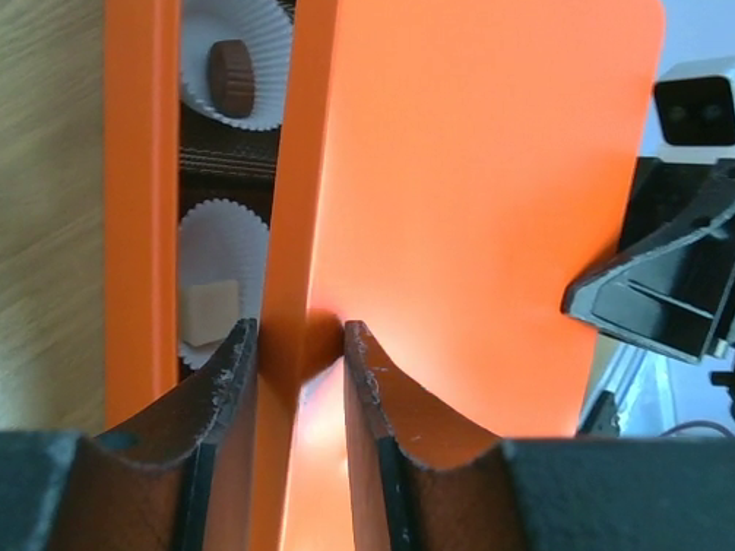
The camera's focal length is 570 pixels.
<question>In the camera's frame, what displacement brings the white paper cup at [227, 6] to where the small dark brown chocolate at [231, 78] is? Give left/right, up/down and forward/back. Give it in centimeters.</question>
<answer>right 0.2 cm / down 3.2 cm / forward 0.3 cm</answer>
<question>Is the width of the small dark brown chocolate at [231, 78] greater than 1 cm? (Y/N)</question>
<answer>Y</answer>
